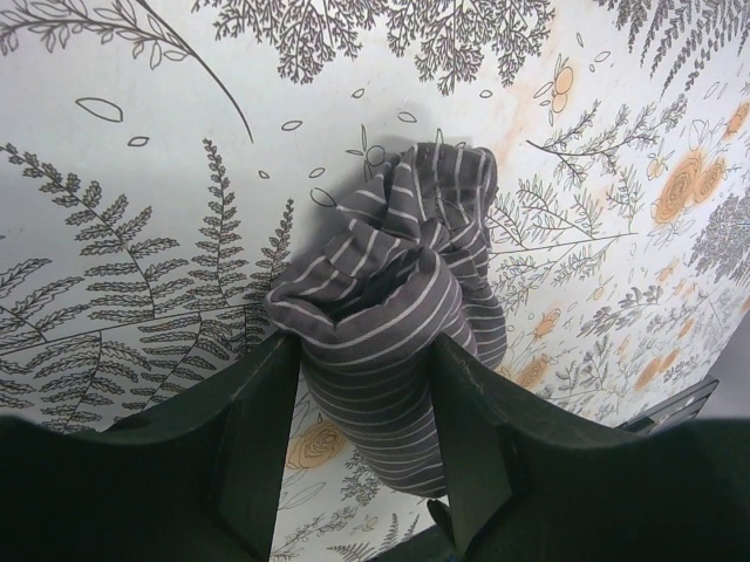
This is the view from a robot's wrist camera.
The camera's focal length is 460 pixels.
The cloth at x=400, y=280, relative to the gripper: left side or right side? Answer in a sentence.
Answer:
Aligning the TCP with the cloth requires a shift to the right.
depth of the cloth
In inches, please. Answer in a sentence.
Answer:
The range from the camera to the cloth is 5.3 inches.
